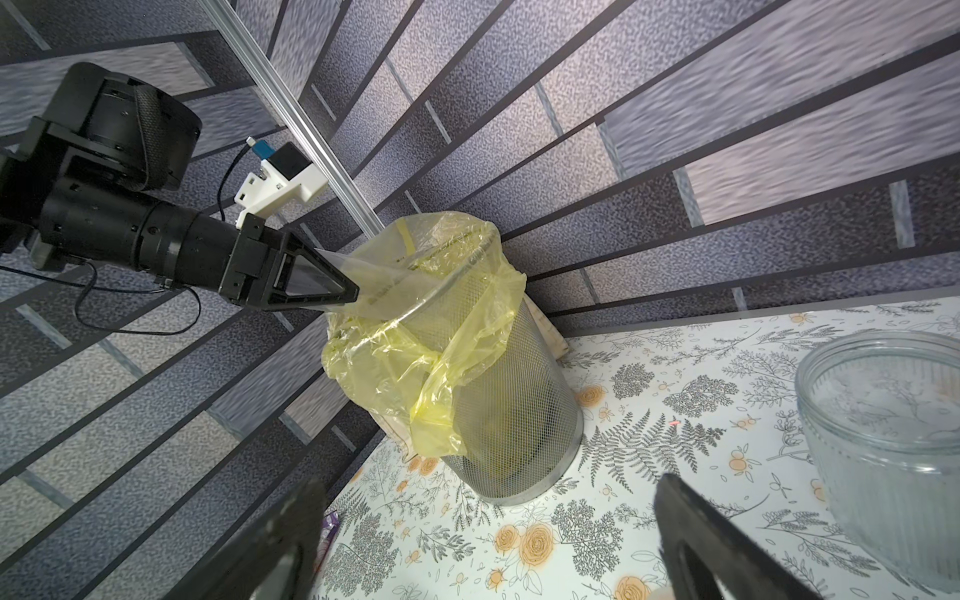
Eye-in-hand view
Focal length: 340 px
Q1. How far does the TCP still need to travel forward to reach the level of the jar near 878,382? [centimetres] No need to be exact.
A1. 9 centimetres or so.

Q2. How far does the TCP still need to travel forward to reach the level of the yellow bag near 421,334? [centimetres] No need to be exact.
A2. 20 centimetres or so.

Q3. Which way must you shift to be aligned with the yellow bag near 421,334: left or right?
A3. Hmm, left.

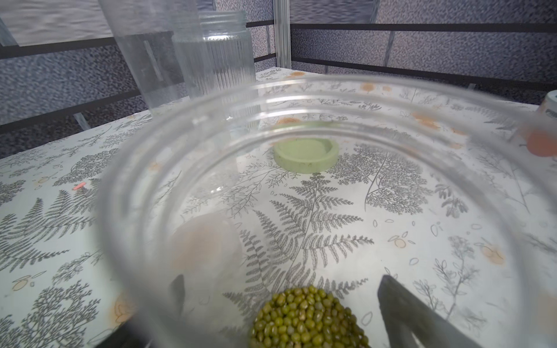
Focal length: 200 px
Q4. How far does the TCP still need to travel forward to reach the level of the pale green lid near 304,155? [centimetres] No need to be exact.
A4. 15 centimetres or so.

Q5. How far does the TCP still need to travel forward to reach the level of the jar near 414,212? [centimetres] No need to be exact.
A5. 8 centimetres or so.

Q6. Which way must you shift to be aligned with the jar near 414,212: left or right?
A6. Hmm, right.

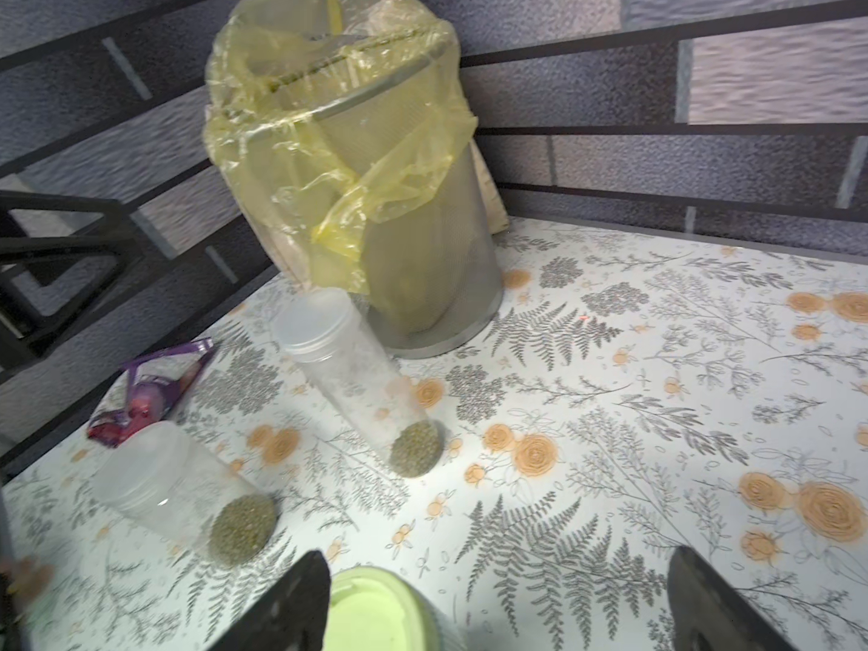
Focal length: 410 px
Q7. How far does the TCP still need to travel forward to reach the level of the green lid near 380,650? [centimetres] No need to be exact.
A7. 4 centimetres or so.

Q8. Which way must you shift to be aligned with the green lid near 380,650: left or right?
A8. Hmm, left.

